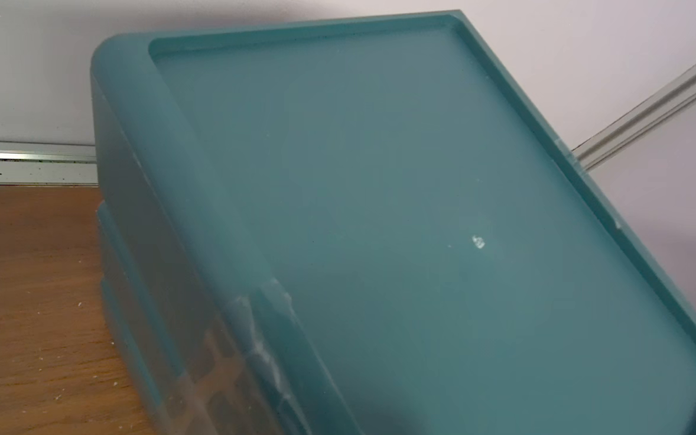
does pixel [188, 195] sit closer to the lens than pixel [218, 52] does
yes
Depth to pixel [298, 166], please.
0.125m
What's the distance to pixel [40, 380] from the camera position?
0.234m
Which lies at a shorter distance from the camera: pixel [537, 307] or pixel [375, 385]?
pixel [375, 385]
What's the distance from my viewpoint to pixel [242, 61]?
0.133m
